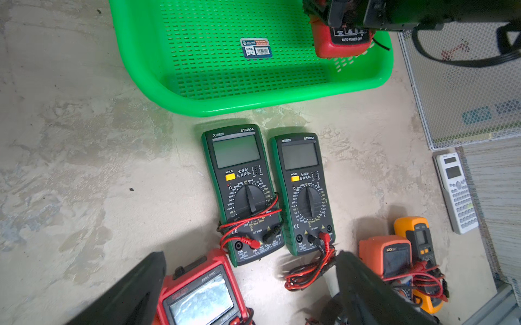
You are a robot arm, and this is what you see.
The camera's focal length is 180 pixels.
- Calling sorted(objects, key=lambda o: o.y) on pixel coordinates with y pointing down, which is first, the blue-and-white label near <256, 48> or the orange multimeter near <411, 227>?
= the blue-and-white label
- If you cut out the orange multimeter near <411, 227> and the green multimeter near <295, 148> and pasted them in a row keeping their left-to-right order, which would be leftmost, the green multimeter near <295, 148> or the orange multimeter near <411, 227>?
= the green multimeter
- From the camera's perspective, should a hand pushing the green multimeter near <295, 148> sideways toward the gripper start on its right or left side?
= right
